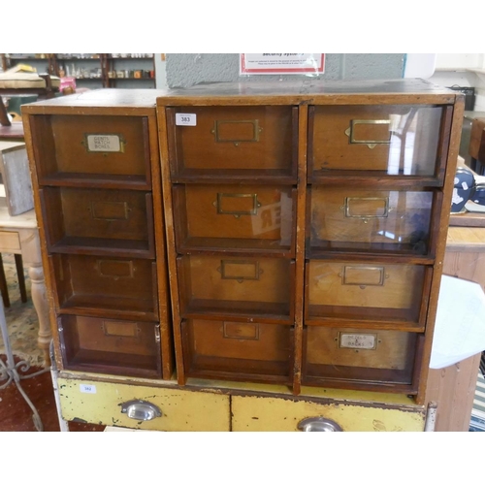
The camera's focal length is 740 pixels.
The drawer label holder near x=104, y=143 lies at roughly 1.31 m from the camera.
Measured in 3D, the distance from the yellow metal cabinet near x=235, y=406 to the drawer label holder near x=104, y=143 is 0.55 m.
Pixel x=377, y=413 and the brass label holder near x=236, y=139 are 0.57 m apart.
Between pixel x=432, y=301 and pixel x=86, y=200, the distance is 0.64 m.
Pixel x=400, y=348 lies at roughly 1.37 m from the camera.
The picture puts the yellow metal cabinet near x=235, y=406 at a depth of 1.42 m.
